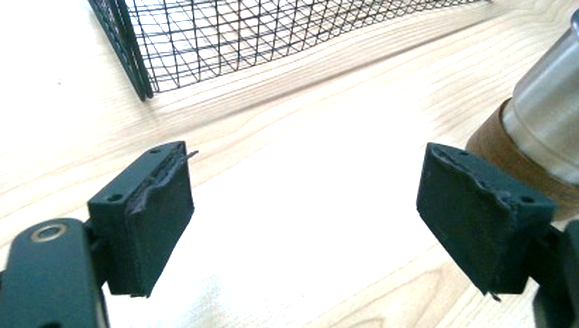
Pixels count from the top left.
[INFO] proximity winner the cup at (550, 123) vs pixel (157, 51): cup at (550, 123)
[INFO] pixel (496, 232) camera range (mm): 72
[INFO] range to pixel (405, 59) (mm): 244
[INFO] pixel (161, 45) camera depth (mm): 216
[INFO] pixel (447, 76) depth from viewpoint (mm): 238
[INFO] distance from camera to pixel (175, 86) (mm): 197
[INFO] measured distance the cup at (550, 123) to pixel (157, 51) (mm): 229
